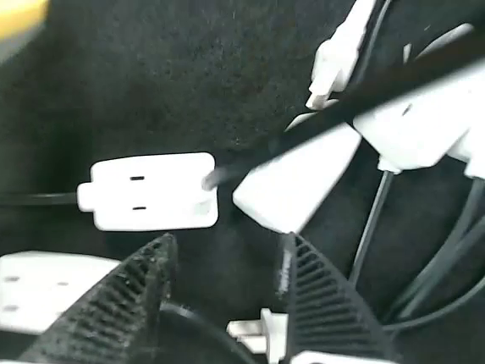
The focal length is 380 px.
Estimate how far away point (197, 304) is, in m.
0.172
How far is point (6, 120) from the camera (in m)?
0.171
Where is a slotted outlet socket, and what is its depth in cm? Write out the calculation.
Pixel: (151, 204)
Opposite edges: (145, 156), (149, 230)
Apparent span = sqrt((149 - 145)^2 + (230 - 156)^2) = 74 px
Actual span ≈ 3.0 cm
Depth = focal length * actual span / apparent span = 380 * 3.0 / 74 = 15.4 cm
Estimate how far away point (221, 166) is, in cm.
17.0
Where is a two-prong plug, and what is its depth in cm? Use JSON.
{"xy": [258, 333], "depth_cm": 16.4}
